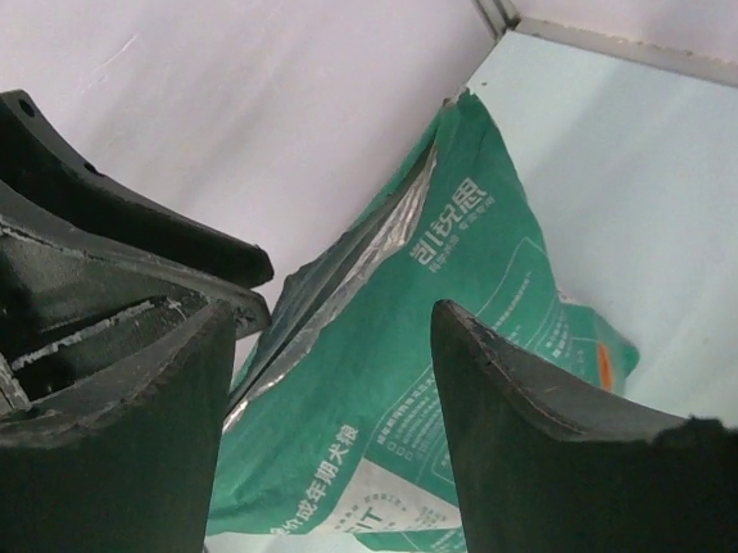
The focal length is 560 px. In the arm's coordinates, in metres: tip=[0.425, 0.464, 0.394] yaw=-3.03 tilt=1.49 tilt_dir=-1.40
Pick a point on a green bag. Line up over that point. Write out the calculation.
Green bag: pixel (334, 456)
Going straight down, the gripper lands at: (639, 498)
Gap right in the image ≈ -0.069 m
Gap up in the image ≈ -0.011 m (measured parallel to the ground, though from here the point appears above the landing spot)
Image right, in the arm's axes = (cos(yaw), sin(yaw)) = (cos(-3.03), sin(-3.03)) = (-0.994, -0.111)
Image up, in the arm's axes = (-sin(yaw), cos(yaw)) = (0.111, -0.994)
Move = gap right × image right + gap up × image up = -0.069 × (-0.994, -0.111) + (-0.011) × (0.111, -0.994) = (0.067, 0.019) m
Goal = tip + move = (0.425, 0.464) + (0.067, 0.019) = (0.492, 0.483) m
Distance to move = √(0.067² + 0.019²) = 0.070 m
Lined up to begin with (within 0.02 m)? 0.070 ≥ 0.02, so no
